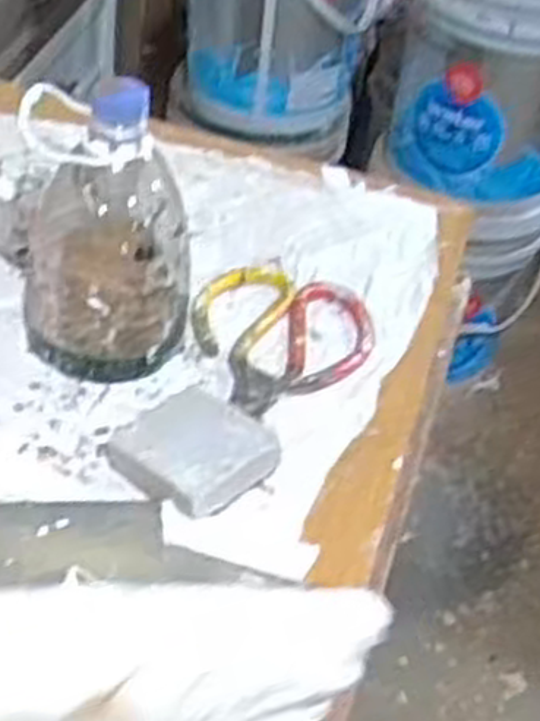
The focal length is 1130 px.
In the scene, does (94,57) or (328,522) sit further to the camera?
(94,57)

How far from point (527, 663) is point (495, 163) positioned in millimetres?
715

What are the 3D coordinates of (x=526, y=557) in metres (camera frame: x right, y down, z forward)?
(0.388, 0.301, 1.741)

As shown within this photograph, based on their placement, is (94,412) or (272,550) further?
(94,412)

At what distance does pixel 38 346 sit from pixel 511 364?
4.821 feet

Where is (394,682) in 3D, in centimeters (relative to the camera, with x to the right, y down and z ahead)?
(17.1, 43.9, 153.4)

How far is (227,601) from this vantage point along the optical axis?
1.094ft

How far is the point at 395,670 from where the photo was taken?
1.553 meters

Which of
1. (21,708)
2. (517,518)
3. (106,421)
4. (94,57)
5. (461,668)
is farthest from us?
(94,57)

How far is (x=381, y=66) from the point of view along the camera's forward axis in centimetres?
214.7

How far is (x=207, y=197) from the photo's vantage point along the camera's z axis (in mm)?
865

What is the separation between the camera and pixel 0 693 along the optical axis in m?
0.272

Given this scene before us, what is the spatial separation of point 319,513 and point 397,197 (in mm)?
346

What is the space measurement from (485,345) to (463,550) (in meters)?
0.380

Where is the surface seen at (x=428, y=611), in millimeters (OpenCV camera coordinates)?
(229, 364, 1641)

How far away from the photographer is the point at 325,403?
27.81 inches

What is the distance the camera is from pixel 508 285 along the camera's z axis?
74.70 inches

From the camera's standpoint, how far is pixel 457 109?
1677mm

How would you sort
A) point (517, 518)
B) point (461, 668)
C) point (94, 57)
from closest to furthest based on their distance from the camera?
1. point (461, 668)
2. point (517, 518)
3. point (94, 57)

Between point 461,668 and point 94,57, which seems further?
point 94,57

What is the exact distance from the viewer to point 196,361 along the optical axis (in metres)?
0.725

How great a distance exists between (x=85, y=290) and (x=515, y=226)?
1276 millimetres

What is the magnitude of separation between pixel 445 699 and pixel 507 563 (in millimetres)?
272
